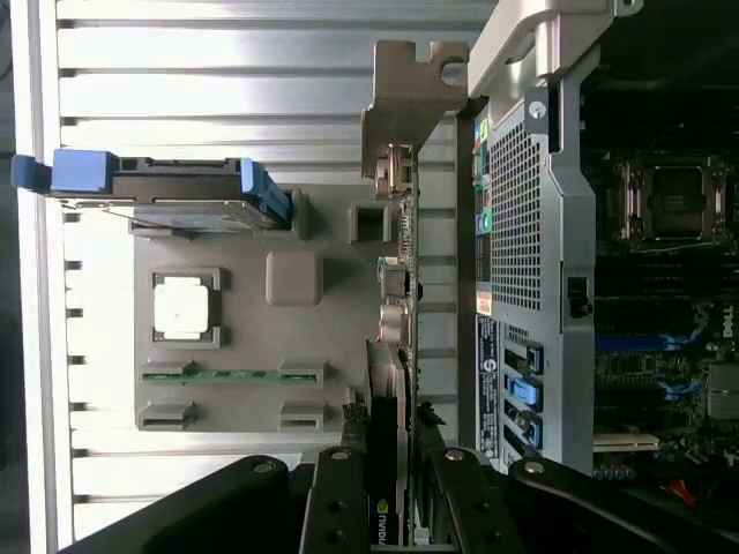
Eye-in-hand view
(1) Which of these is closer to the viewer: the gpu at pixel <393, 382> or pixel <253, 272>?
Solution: The gpu at pixel <393, 382>.
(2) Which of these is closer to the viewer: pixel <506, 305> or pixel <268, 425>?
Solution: Pixel <506, 305>.
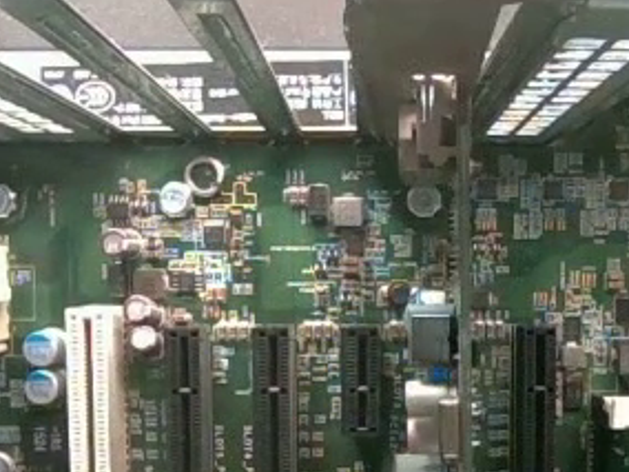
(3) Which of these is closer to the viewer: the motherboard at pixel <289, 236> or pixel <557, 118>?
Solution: Pixel <557, 118>.
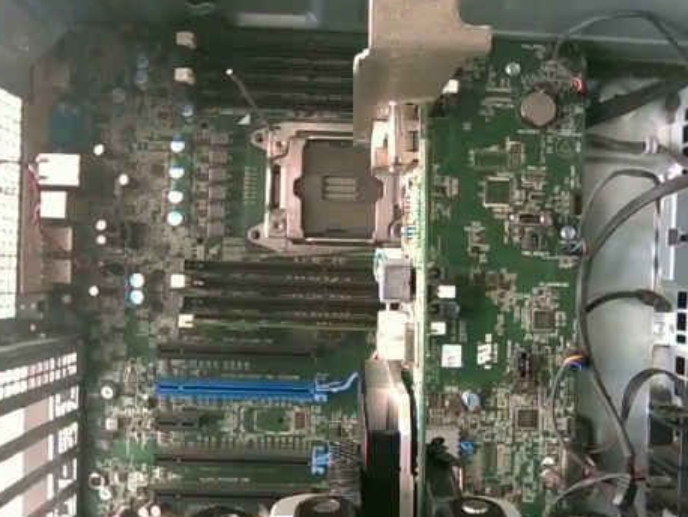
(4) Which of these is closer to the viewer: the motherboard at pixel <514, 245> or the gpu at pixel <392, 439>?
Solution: The gpu.
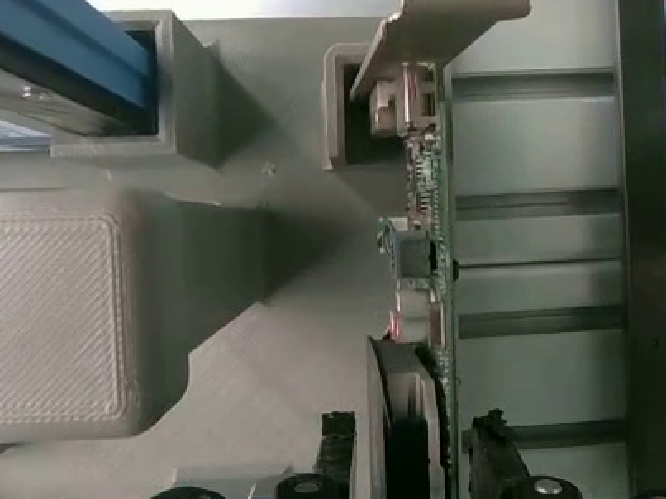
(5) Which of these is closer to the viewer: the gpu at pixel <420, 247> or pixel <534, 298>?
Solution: The gpu at pixel <420, 247>.
